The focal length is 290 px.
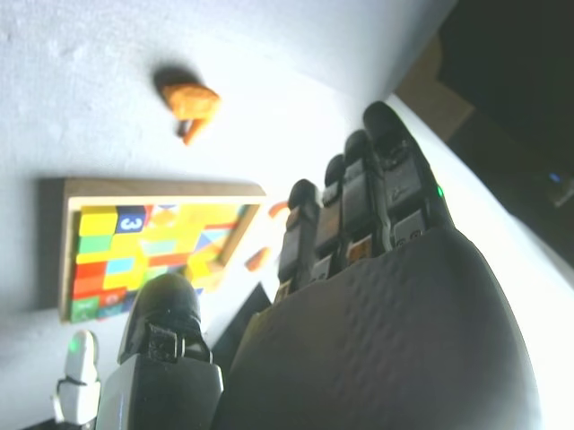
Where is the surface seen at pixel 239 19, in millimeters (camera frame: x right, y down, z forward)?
(-55, -175, 249)

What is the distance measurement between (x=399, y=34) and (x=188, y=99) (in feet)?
0.91

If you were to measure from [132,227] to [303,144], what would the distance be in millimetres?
236

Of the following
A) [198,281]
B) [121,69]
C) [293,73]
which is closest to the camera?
[121,69]

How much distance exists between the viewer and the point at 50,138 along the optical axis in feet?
0.76

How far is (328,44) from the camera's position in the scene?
31.7cm

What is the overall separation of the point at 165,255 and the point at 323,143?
274 mm

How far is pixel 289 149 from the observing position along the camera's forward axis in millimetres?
398

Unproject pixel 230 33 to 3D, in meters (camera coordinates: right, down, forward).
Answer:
(-0.065, -0.166, 0.253)

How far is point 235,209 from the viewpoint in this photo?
0.41 m

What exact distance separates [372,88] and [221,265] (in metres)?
0.35

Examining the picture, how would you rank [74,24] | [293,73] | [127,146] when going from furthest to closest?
[293,73]
[127,146]
[74,24]

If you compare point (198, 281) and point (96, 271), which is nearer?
point (96, 271)

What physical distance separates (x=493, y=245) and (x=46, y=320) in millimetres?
626

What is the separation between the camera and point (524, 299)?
0.41 m

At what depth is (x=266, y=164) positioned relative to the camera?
395 millimetres

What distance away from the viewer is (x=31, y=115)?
0.699ft

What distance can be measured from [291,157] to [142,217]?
207mm

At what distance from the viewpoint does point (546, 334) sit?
1.292 ft

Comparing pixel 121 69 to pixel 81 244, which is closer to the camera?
pixel 121 69

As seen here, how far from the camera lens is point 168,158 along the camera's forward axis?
305 millimetres

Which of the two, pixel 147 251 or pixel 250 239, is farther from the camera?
pixel 250 239

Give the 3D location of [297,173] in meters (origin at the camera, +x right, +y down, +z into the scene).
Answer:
(-0.010, -0.076, 0.445)
